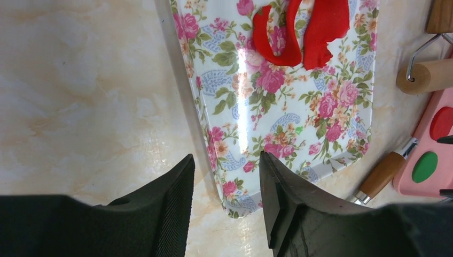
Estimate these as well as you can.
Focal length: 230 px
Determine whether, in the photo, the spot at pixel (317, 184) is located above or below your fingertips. In the photo, the spot at pixel (317, 184) is below the fingertips.
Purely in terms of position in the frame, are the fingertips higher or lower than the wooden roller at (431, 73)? In the frame, the fingertips appear lower than the wooden roller at (431, 73).
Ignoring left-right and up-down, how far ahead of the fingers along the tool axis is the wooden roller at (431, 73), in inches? Roughly 5.8 inches ahead of the tips.
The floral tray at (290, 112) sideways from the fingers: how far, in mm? Something like 65 millimetres right.
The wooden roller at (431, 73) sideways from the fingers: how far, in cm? That's 24.3 centimetres right.
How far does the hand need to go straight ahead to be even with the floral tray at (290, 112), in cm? It's 9.3 centimetres.
